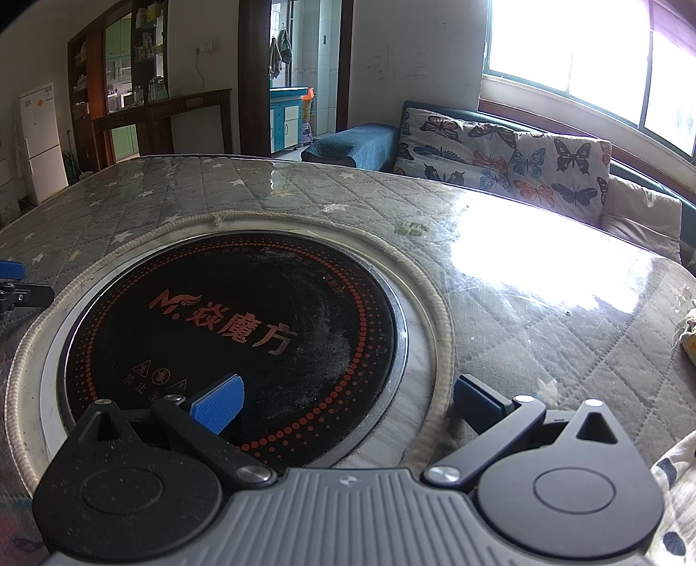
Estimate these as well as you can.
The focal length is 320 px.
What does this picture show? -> A gripper is held over a covered table with a built-in cooktop, in a room with a sofa and a bright window.
Guess how far the spot at x=296, y=365 is from the lens. (Unit: mm) Leave out the unit. -> 165
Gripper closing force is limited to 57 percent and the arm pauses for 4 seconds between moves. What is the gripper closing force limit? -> 57 percent
Camera distance of the black round cooktop @ x=244, y=330? (Unit: mm) Leave out the unit. -> 183
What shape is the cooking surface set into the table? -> Round
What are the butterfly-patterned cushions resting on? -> The butterfly-patterned cushions are on the blue sofa.
From this vantage point, how far off is the spot at x=225, y=116? (Unit: mm) Leave out the unit. -> 1980
